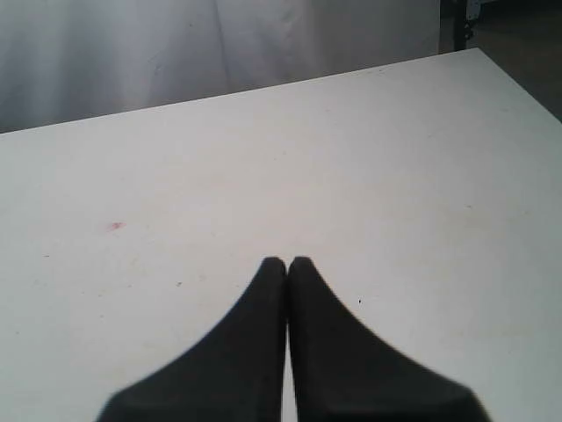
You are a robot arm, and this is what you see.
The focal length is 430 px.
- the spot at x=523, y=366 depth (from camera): 265 mm.
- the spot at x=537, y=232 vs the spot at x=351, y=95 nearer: The spot at x=537, y=232.
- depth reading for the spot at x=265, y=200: 442 mm.
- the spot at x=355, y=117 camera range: 544 mm.
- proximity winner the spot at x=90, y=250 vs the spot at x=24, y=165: The spot at x=90, y=250.
